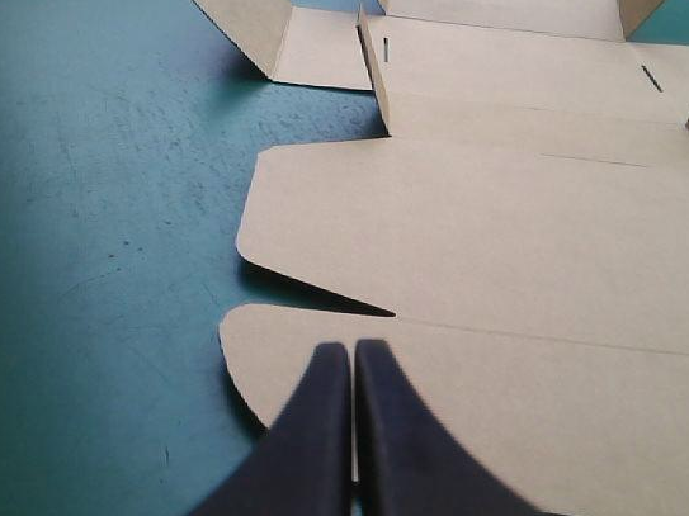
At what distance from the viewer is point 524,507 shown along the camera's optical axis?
0.068 metres

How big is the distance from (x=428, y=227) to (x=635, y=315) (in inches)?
5.41

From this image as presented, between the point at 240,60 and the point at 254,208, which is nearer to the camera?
the point at 254,208

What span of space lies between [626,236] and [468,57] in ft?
0.932

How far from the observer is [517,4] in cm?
72.7

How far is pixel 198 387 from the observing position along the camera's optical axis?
1.049 feet

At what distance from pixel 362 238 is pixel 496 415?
5.67 inches

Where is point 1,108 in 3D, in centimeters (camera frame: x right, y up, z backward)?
(-26.7, 11.7, -48.9)

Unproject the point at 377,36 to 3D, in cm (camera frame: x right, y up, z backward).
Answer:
(3.5, 23.7, -65.7)

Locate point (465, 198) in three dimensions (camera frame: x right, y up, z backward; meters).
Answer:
(0.088, 0.044, -0.456)

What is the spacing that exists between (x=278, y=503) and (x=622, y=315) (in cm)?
35.8

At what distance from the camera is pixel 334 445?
8.3 cm

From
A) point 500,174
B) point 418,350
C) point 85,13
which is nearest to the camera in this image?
point 418,350

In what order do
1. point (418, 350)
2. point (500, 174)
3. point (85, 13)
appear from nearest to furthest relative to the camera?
point (418, 350)
point (500, 174)
point (85, 13)

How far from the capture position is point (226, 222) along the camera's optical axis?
41.3cm

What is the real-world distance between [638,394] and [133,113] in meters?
0.409

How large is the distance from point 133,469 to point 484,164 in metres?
0.335

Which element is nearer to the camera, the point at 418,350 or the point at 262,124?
the point at 418,350

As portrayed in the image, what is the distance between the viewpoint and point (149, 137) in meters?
0.479

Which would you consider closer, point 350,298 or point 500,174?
point 350,298

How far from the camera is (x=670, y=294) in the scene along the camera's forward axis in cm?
39.9

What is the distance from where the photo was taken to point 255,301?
36.6cm

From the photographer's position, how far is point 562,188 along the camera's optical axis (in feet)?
1.563
